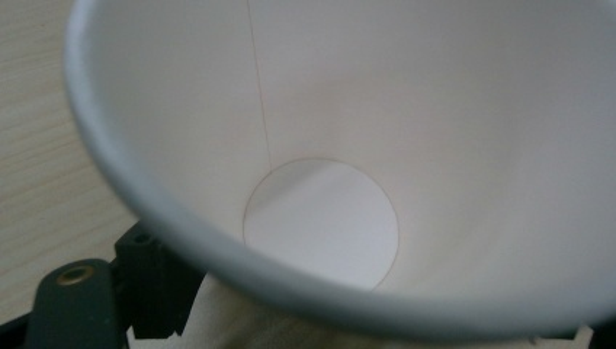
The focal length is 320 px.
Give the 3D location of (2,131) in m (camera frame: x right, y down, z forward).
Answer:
(-0.136, -0.019, 0.139)

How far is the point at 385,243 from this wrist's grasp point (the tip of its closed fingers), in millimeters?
24

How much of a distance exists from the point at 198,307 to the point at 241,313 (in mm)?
15

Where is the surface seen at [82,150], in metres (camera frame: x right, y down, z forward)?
(-0.100, -0.011, 0.139)

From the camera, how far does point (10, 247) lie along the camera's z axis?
0.115m

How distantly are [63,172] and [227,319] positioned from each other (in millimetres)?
94

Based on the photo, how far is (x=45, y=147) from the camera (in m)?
0.137

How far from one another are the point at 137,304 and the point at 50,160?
0.342 ft

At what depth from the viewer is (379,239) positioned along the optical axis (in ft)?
0.354

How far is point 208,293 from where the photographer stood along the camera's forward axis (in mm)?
113

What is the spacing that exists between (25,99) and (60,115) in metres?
0.020

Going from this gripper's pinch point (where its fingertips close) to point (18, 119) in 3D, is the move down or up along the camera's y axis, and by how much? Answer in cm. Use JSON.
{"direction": "up", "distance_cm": 3.3}

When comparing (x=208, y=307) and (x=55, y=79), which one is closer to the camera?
(x=208, y=307)

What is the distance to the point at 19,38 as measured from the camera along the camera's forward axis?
6.67 inches

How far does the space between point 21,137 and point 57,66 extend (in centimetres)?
4.6

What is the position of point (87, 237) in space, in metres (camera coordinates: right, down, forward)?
(-0.084, 0.024, 0.120)

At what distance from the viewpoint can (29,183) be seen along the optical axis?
0.128 metres

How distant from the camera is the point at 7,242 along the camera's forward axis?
11.6 centimetres

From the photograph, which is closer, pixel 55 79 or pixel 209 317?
pixel 209 317

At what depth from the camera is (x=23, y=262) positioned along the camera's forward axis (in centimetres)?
11.3

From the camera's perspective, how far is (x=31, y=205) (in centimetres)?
12.4

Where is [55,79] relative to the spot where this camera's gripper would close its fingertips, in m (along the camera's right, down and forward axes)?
(-0.137, -0.056, 0.044)

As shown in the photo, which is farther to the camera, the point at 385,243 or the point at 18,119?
the point at 18,119
